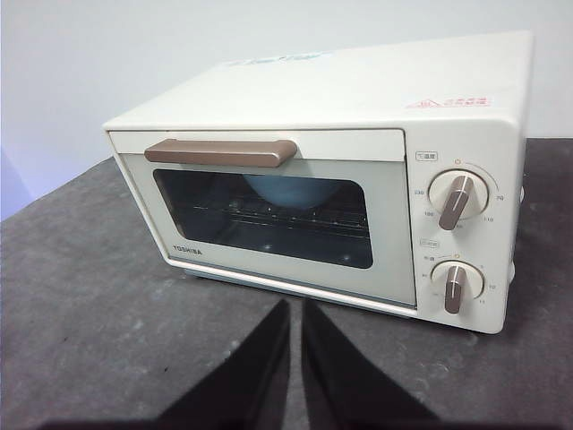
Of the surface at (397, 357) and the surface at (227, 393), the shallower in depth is the surface at (227, 393).
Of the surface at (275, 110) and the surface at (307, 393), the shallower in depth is the surface at (307, 393).
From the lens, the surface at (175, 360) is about 390 millimeters away.
